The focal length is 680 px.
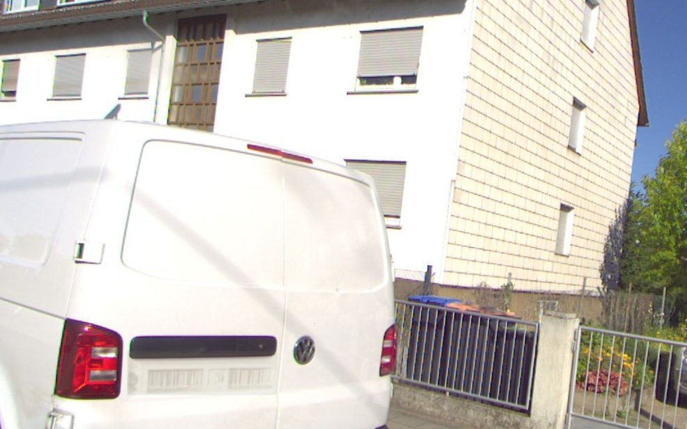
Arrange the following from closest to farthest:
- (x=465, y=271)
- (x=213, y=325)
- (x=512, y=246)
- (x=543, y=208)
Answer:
1. (x=213, y=325)
2. (x=465, y=271)
3. (x=512, y=246)
4. (x=543, y=208)

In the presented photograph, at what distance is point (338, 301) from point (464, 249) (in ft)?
35.2

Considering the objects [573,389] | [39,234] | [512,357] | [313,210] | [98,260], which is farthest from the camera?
[512,357]

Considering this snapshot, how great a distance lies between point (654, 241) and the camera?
17.8 metres

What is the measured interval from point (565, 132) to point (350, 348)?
1530 centimetres

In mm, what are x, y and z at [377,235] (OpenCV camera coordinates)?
(195, 112, 3740)

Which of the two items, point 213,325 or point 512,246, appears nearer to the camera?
point 213,325

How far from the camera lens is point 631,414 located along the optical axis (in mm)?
7307

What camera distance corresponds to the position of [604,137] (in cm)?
1967

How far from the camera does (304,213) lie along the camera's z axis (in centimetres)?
337

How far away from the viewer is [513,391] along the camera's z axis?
6.01m

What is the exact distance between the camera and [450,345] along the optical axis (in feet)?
21.3

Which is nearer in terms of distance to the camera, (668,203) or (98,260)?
(98,260)

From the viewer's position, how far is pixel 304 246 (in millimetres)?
3367

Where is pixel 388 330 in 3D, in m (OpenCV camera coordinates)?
(0.25, 0.60, 3.71)

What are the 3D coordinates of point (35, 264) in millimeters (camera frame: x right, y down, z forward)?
(-1278, 214, 3134)

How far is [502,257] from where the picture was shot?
1517 centimetres

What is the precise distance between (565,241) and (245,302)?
1661 cm

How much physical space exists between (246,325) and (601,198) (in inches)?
738

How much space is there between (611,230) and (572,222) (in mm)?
3293

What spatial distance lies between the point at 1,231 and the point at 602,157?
18705 mm

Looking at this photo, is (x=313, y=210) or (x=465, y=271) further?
(x=465, y=271)

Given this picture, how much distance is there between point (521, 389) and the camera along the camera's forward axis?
19.2 ft
